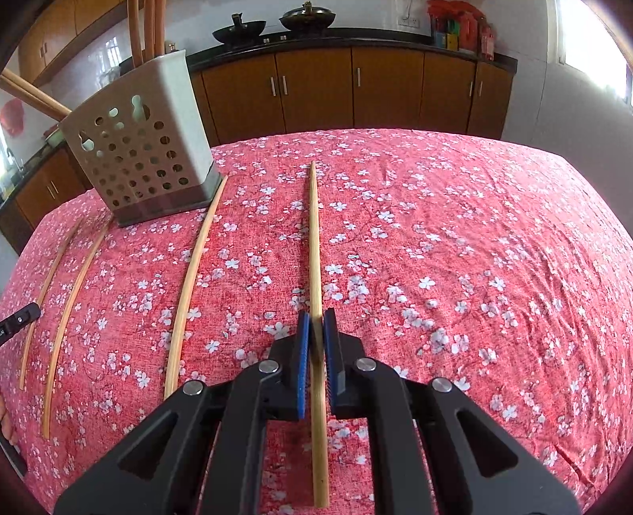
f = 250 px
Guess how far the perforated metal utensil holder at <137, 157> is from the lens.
15.5 cm from the camera.
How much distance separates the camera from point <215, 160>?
Looks like 27.0 cm.
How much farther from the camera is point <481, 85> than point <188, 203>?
77.3 cm behind.
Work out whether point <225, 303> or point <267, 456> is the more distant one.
Point <225, 303> sits farther back.
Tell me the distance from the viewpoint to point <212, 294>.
I'd say 14.6 cm.
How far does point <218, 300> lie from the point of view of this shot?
14.3 cm.
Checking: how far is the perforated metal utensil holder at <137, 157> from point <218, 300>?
Straight line: 14.5 cm.
